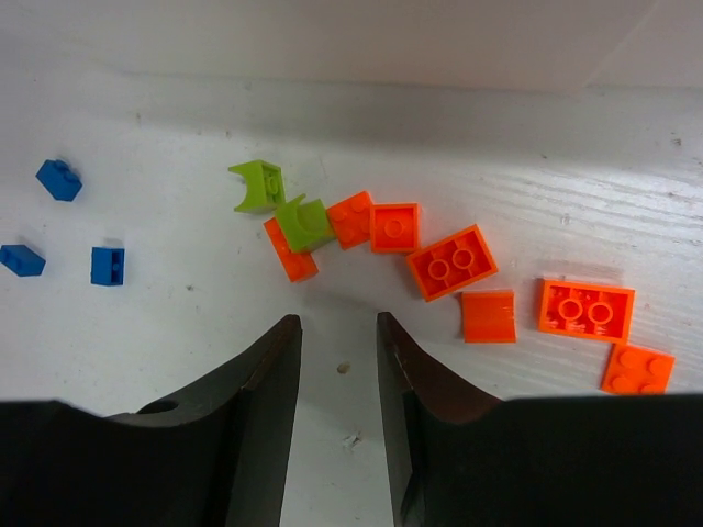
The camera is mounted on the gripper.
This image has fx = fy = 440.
> To centre the blue lego at (x=55, y=175) by trimming the frame, which side should I trim, right or left?
Right.
> With x set to the blue lego at (x=55, y=175)'s center column, would img[:, :x] contain the green lego at (x=261, y=176)'s center?
No.
